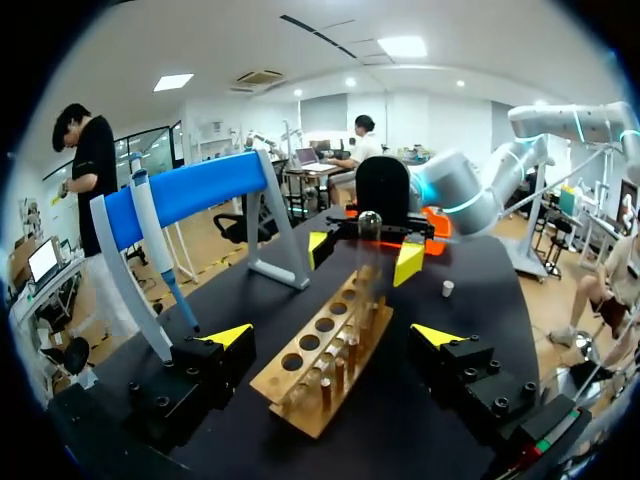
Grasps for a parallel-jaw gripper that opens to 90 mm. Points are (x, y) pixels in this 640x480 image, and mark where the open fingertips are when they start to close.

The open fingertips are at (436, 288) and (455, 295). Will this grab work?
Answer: Yes

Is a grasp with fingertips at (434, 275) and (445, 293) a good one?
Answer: No

